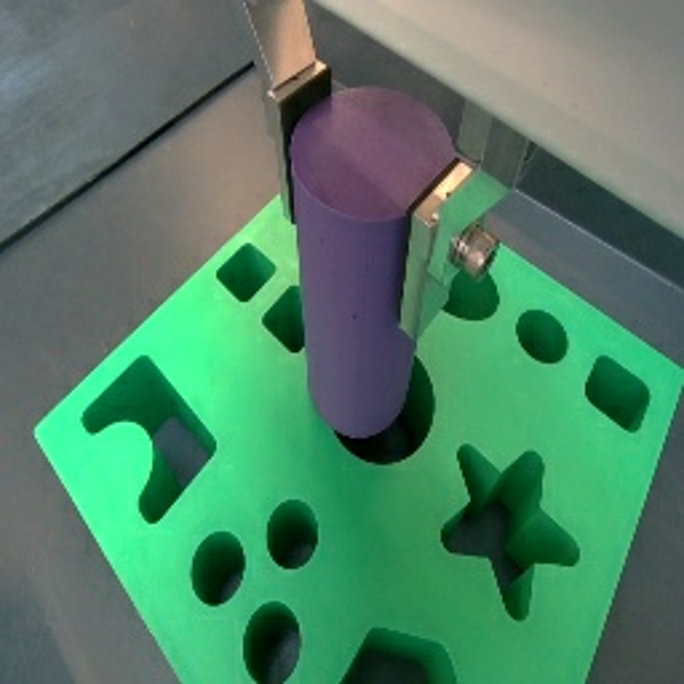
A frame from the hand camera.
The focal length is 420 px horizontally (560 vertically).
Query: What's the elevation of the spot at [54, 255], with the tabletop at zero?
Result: about 0.0 inches
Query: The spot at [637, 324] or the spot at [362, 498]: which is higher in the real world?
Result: the spot at [362, 498]
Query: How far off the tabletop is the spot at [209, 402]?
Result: about 1.9 inches
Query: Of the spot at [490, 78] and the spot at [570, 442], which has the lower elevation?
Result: the spot at [570, 442]
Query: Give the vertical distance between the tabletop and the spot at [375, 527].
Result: about 1.9 inches
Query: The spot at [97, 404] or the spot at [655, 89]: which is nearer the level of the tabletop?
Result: the spot at [97, 404]
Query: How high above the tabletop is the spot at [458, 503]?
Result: about 1.9 inches
